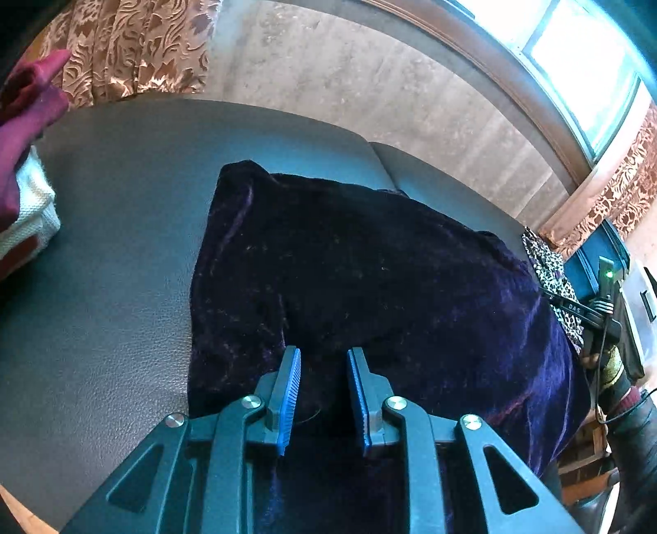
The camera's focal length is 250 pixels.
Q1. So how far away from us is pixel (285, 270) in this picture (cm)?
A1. 15.7 cm

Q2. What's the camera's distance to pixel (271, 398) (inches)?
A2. 3.2 in

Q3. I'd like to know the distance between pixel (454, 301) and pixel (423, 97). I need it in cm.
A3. 61.6 cm

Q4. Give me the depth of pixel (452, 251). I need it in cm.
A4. 21.6 cm

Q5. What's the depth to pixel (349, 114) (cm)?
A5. 53.9 cm

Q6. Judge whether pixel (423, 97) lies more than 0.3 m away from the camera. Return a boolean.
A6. true

